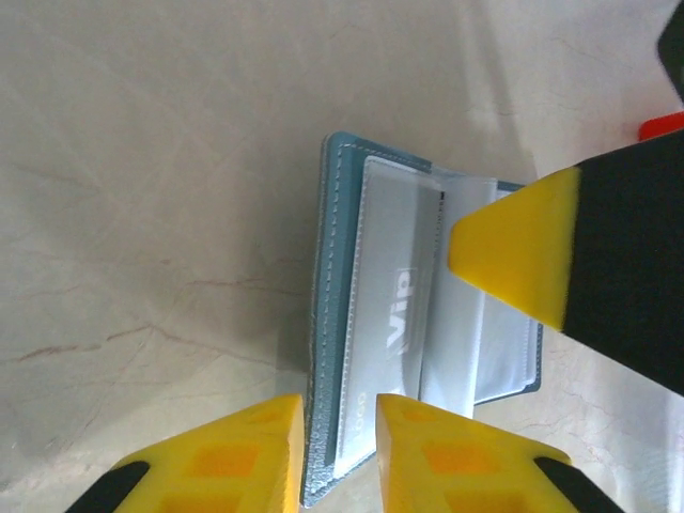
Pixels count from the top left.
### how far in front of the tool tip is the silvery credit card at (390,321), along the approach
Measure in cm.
roughly 4 cm

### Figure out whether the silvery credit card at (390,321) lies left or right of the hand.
right

